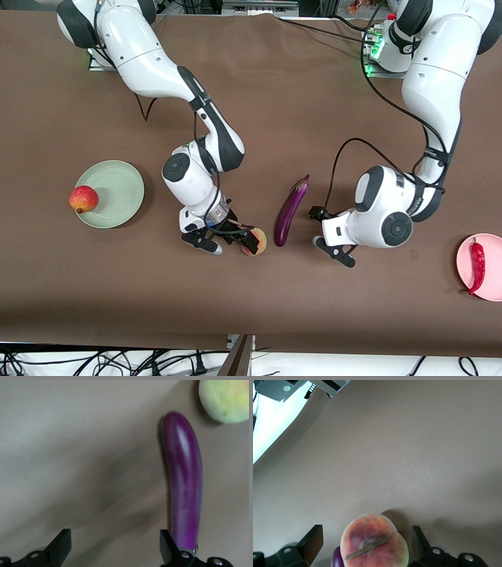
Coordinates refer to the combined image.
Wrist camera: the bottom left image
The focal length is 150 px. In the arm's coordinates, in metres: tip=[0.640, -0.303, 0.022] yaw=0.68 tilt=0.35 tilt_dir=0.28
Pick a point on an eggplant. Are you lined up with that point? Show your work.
Eggplant: at (184, 479)
Spot straight below the gripper: (109, 518)
Error right in the image ≈ 0.086 m
Error up in the image ≈ 0.052 m
Image right, in the arm's axes = (cos(yaw), sin(yaw)) = (cos(0.68), sin(0.68)) = (0.778, 0.629)
Image up, in the arm's axes = (-sin(yaw), cos(yaw)) = (-0.629, 0.778)
Move = error right × image right + error up × image up = 0.086 × (0.778, 0.629) + 0.052 × (-0.629, 0.778) = (0.034, 0.095) m
New position = tip + move = (0.640, -0.303) + (0.034, 0.095) = (0.674, -0.208) m
Distance to move = √(0.034² + 0.095²) = 0.101 m
Lined up (within 0.02 m)? 0.101 ≥ 0.02, so no
